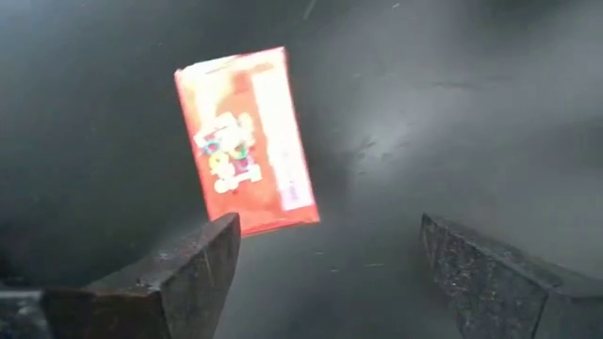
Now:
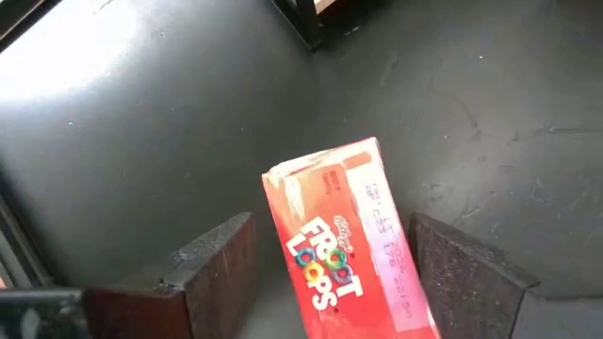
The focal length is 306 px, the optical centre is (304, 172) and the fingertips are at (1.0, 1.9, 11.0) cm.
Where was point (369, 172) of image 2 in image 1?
[273, 81]
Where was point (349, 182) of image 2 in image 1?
[254, 86]
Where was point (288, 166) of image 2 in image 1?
[202, 67]
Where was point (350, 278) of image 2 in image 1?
[250, 166]
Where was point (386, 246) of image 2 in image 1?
[283, 142]
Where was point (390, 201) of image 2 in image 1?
[290, 106]
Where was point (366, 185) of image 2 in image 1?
[271, 91]
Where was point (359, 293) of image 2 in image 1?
[255, 179]
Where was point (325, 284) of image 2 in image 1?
[227, 171]
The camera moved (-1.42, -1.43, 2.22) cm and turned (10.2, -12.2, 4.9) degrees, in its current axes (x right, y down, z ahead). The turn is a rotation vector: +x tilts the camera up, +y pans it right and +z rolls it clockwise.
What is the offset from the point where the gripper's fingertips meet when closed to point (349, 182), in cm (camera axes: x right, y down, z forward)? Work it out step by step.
In image 1: (254, 86)
Lens distortion: small
With the camera's turn undone = (254, 86) rotated by (-10.2, 12.2, -4.9) degrees = (316, 145)
Disparity in y = 145 - 182 = -37 px
Pixels from centre = 145 - 172 = -27 px
Depth = (focal length × move down - pixels from centre × move ahead) / disparity = (306 × (-1.43) - (-27) × 2.22) / (-37) = (-437.58 - (-59.94)) / (-37) = -377.64 / (-37) = 10.2 cm
Right of the camera = (x - centre x) × depth / focal length = (349 - 304) × 10.2 / 306 = 1.5 cm
Down from the camera = (y - centre y) × depth / focal length = (182 - 172) × 10.2 / 306 = 0.3 cm
From the fingertips = (right, down, depth) - fingertips = (1.5, 0.3, 10.2) - (1.0, 1.9, 11.0) = (0.5, -1.6, -0.8) cm
Between the fingers? maybe
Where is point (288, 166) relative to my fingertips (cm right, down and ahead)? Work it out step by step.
In image 1: (202, 67)
Lens distortion: small
With the camera's turn undone = (202, 67) rotated by (-10.2, 12.2, -4.9) degrees = (268, 134)
Disparity in y = 134 - 166 = -32 px
Pixels from centre = 134 - 172 = -38 px
Depth = (focal length × move down - pixels from centre × move ahead) / disparity = (306 × (-1.43) - (-38) × 2.22) / (-32) = (-437.58 - (-84.36)) / (-32) = -353.22 / (-32) = 11.0 cm
Right of the camera = (x - centre x) × depth / focal length = (288 - 304) × 11.0 / 306 = -0.6 cm
Down from the camera = (y - centre y) × depth / focal length = (166 - 172) × 11.0 / 306 = -0.2 cm
From the fingertips = (right, down, depth) - fingertips = (-0.6, -0.2, 11.0) - (1.0, 1.9, 11.0) = (-1.6, -2.1, 0.0) cm
Between the fingers? no
